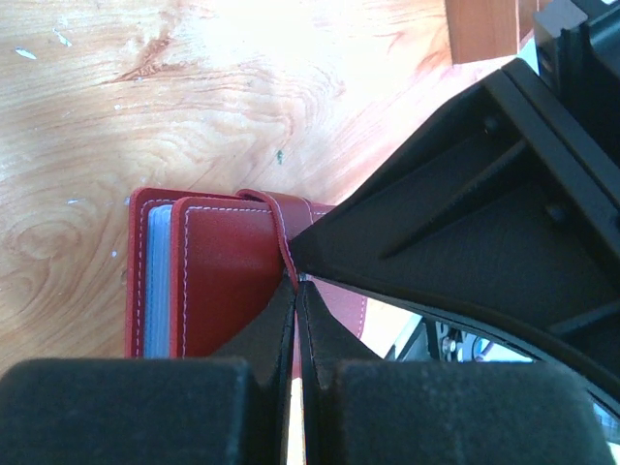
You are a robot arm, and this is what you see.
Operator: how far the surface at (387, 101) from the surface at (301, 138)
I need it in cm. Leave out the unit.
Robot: 9.0
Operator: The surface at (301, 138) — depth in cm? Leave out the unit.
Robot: 19.3
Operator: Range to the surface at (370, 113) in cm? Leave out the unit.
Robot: 24.2
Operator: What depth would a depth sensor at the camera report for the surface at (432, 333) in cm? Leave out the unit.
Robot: 33.7
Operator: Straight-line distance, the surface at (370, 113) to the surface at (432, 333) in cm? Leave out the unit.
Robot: 18.8
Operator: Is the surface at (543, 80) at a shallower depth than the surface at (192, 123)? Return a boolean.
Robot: True
